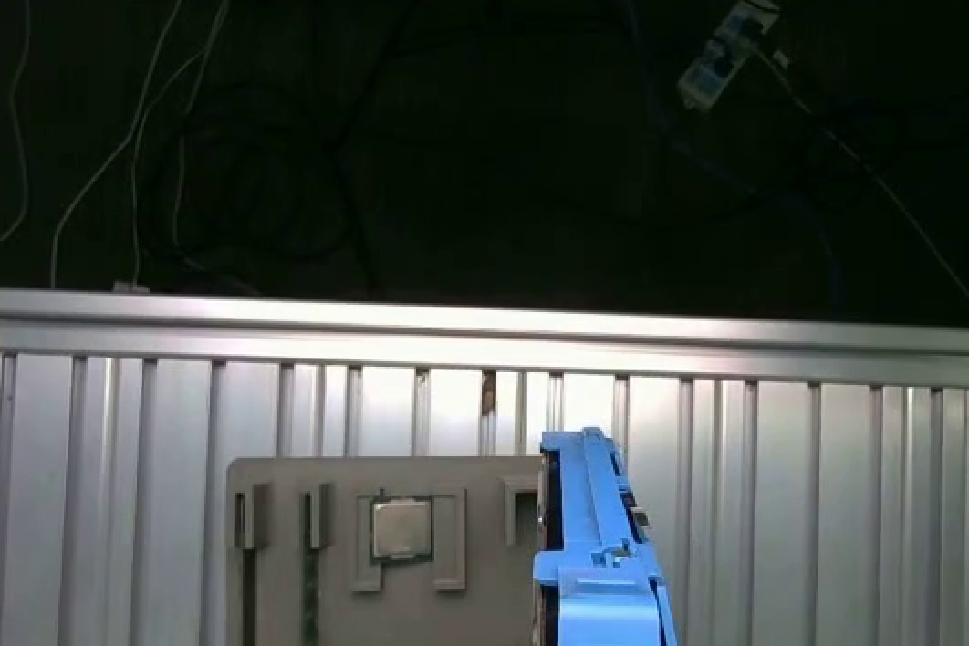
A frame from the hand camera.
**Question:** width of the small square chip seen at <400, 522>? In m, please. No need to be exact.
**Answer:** 0.03 meters

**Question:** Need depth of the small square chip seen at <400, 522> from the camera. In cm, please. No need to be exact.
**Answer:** 41 centimeters

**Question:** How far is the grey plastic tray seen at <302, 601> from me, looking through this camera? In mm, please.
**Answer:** 393 millimeters

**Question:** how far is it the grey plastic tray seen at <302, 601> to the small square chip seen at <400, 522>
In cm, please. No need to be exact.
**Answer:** 7 centimeters

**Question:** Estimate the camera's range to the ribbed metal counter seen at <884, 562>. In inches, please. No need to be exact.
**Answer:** 17 inches

